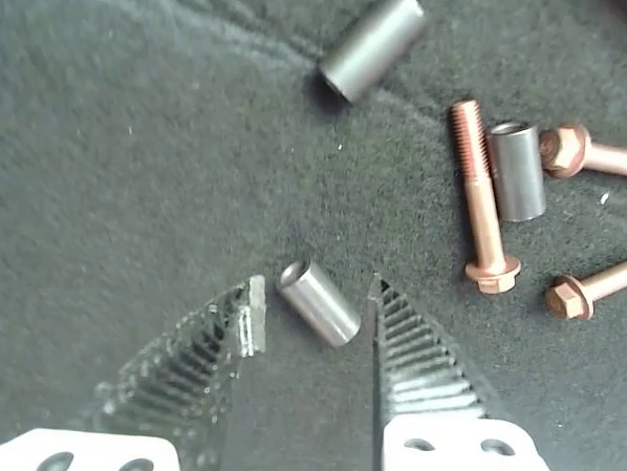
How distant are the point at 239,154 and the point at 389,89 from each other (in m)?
0.055

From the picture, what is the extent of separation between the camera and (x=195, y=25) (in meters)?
0.147

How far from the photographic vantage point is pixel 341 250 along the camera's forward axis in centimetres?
18.0

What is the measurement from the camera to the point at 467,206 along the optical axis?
0.178m

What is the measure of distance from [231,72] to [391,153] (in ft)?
0.200

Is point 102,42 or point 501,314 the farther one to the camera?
point 501,314

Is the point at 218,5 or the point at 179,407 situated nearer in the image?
the point at 179,407

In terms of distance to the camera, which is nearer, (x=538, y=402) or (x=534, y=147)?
(x=534, y=147)

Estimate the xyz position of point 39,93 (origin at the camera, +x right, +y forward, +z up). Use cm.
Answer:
(-8.7, 14.9, 4.5)

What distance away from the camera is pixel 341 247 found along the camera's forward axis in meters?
0.179

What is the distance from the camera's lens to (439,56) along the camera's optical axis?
6.24 inches

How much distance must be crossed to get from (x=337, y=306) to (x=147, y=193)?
7.9cm

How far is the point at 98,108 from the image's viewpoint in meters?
0.152

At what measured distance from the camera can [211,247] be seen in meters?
0.173

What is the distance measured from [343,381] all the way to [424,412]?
116mm

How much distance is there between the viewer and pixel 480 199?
16.7 cm

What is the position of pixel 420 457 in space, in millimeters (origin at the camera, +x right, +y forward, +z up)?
(17, 76, -35)

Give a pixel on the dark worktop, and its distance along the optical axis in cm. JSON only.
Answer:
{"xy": [133, 143], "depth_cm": 15.7}
